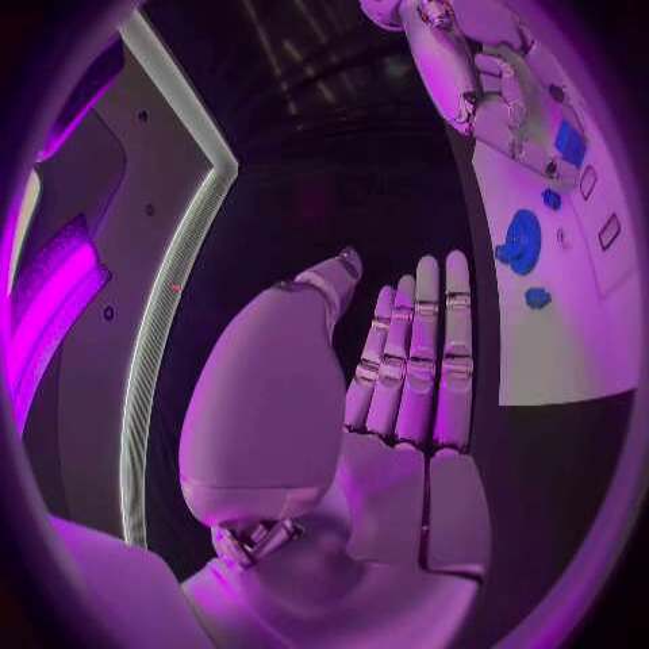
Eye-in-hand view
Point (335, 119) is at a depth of 101.6 centimetres.
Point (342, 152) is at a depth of 97.0 centimetres.
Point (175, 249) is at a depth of 115.8 centimetres.
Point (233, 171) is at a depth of 150.5 centimetres.
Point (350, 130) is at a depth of 102.4 centimetres.
